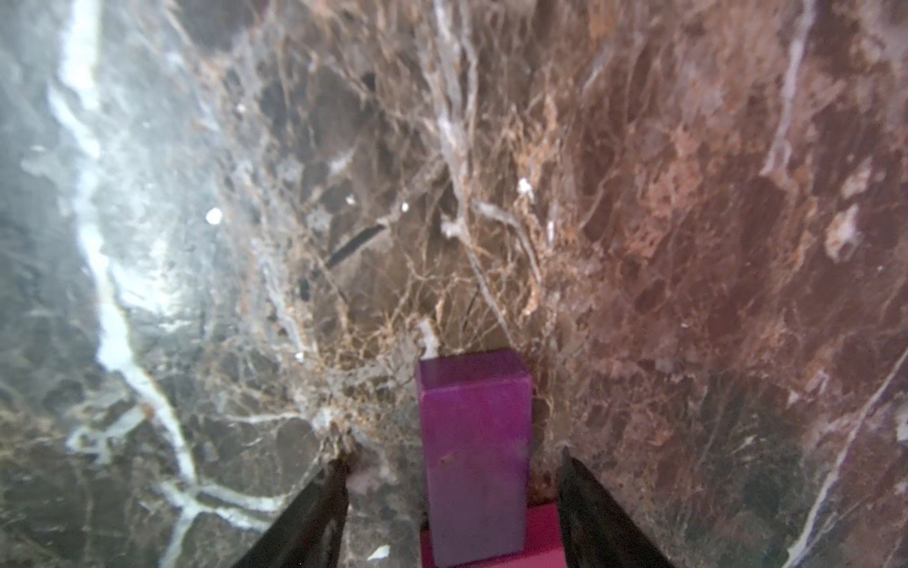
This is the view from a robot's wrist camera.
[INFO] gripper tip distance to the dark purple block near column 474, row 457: 0.015 metres
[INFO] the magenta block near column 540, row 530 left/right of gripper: right
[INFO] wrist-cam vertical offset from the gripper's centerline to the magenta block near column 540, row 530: 0.025 metres down
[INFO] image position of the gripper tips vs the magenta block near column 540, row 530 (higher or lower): higher
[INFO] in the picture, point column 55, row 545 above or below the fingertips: below
